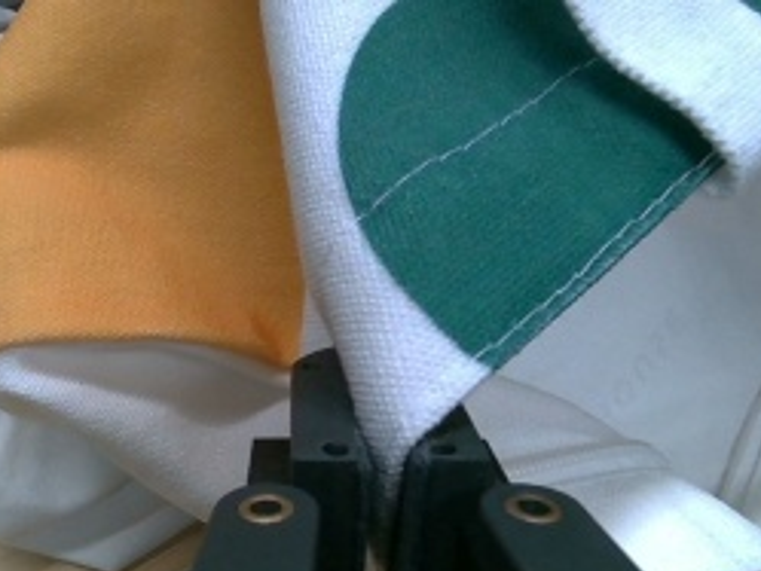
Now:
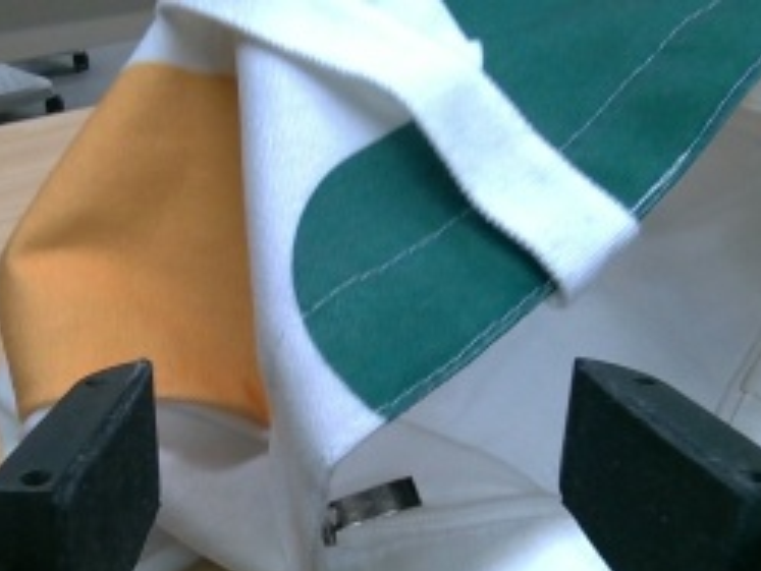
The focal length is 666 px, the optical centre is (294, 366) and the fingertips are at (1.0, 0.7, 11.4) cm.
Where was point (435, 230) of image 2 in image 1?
[535, 93]
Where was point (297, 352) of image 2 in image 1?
[355, 270]
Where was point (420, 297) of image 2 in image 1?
[523, 187]
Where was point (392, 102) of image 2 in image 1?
out of view
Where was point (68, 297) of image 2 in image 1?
[26, 210]
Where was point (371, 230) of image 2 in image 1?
[446, 93]
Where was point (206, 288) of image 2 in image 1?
[203, 198]
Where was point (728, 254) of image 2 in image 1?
out of view
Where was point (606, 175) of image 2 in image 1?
out of view
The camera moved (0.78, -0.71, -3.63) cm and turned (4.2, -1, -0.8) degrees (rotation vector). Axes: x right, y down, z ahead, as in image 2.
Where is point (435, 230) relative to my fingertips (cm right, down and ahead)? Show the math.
In image 1: (535, 93)
Lens distortion: small
With the camera's turn undone = (535, 93) rotated by (-4.2, 1, 0.8) degrees = (545, 150)
Disparity in x = 545 − 435 = 110 px
Pixels from centre = 545 − 294 = 251 px
Depth = (focal length × move right − pixels from centre × move ahead) / disparity = (666 × 0.78 − 251 × (-3.63)) / 110 = (519.48 − (-911.13)) / 110 = 1430.61 / 110 = 13.0 cm
Right of the camera = (x − centre x) × depth / focal length = (435 − 294) × 13.0 / 666 = 2.8 cm
Down from the camera = (y − centre y) × depth / focal length = (230 − 366) × 13.0 / 666 = -2.7 cm
Offset = (right, down, depth) − fingertips = (2.8, -2.7, 13.0) − (1.0, 0.7, 11.4) = (1.8, -3.4, 1.6) cm
Between the fingers? no
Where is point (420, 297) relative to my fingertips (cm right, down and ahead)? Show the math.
In image 1: (523, 187)
Lens distortion: small
With the camera's turn undone = (523, 187) rotated by (-4.2, 1, 0.8) degrees = (534, 241)
Disparity in x = 534 − 420 = 114 px
Pixels from centre = 534 − 294 = 240 px
Depth = (focal length × move right − pixels from centre × move ahead) / disparity = (666 × 0.78 − 240 × (-3.63)) / 114 = (519.48 − (-871.2)) / 114 = 1390.68 / 114 = 12.2 cm
Right of the camera = (x − centre x) × depth / focal length = (420 − 294) × 12.2 / 666 = 2.3 cm
Down from the camera = (y − centre y) × depth / focal length = (297 − 366) × 12.2 / 666 = -1.3 cm
Offset = (right, down, depth) − fingertips = (2.3, -1.3, 12.2) − (1.0, 0.7, 11.4) = (1.3, -2.0, 0.8) cm
Between the fingers? maybe
